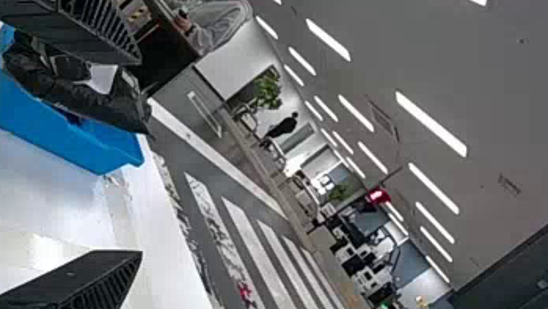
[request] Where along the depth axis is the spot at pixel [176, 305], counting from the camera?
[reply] ~0.53 m
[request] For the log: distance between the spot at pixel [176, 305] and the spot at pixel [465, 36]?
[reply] ~3.20 m
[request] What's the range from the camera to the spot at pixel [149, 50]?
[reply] ~2.07 m
